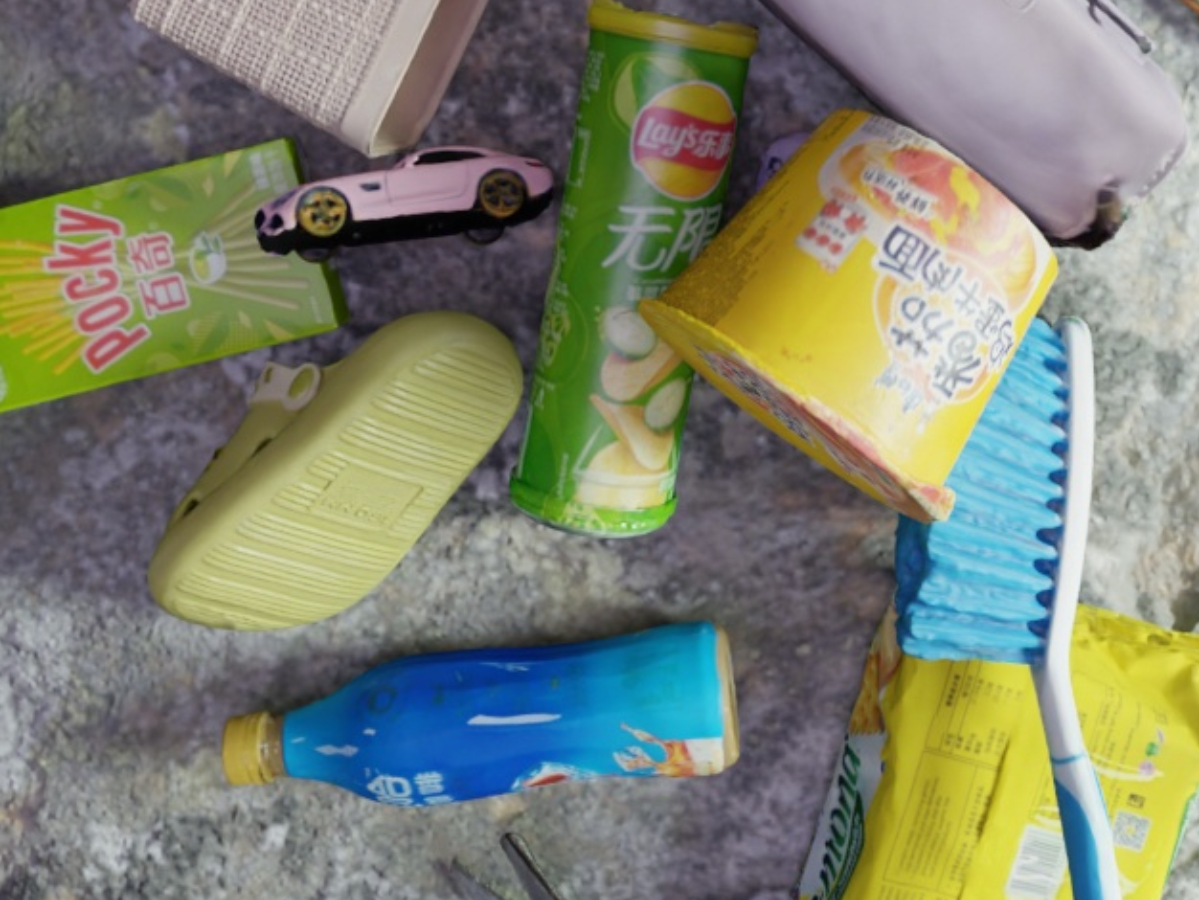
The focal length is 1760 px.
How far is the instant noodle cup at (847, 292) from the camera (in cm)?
67.2
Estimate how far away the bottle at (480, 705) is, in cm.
76.0
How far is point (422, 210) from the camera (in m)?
0.707
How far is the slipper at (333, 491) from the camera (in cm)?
74.1
